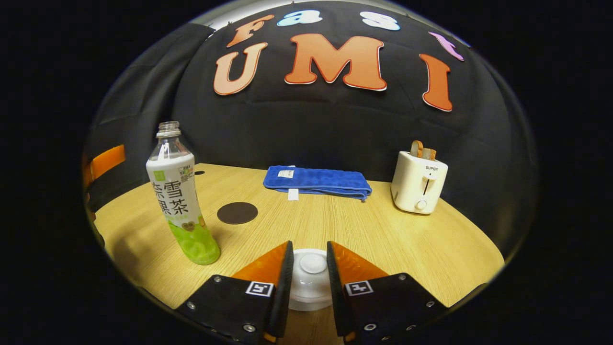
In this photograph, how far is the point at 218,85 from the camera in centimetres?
50.7

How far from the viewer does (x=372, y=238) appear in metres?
0.26

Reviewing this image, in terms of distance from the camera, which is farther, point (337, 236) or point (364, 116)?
point (364, 116)

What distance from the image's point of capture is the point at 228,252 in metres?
0.20

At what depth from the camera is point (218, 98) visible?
536 mm

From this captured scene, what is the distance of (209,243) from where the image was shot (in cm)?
15.8

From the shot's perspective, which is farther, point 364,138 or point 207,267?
point 364,138

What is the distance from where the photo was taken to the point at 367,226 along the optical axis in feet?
1.00

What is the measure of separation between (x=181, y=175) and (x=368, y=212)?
0.40m

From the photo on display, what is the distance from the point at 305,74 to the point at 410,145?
0.52 m

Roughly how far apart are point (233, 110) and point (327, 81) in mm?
418

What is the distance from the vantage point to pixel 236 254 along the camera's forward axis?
19.7cm

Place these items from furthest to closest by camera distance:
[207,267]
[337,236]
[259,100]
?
[259,100]
[337,236]
[207,267]

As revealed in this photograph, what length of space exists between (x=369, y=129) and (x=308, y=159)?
28.4 centimetres

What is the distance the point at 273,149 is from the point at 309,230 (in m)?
0.45

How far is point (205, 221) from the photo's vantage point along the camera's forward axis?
26.4 cm

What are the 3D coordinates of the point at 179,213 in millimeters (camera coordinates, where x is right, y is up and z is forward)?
(-124, -41, 108)

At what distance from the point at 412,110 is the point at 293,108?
1.550 feet

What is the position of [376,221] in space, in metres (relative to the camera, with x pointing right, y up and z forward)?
(0.165, -0.122, 0.329)

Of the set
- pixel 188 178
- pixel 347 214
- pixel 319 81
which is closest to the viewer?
pixel 188 178

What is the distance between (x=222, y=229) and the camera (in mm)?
252

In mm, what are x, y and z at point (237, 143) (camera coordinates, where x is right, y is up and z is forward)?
(-318, 170, 640)

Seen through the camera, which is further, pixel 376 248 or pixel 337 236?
pixel 337 236
